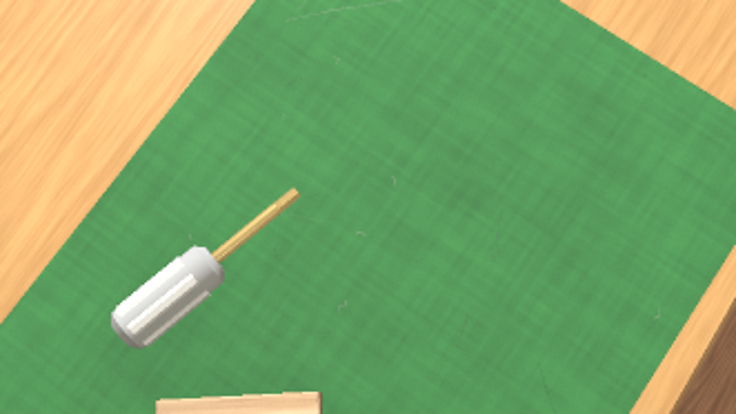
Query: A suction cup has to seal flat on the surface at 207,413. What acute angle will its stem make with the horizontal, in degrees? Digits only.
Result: 90
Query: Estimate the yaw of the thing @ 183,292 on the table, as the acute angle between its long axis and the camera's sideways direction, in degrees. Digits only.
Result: 40
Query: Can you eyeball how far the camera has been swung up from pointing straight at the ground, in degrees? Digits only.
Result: 14
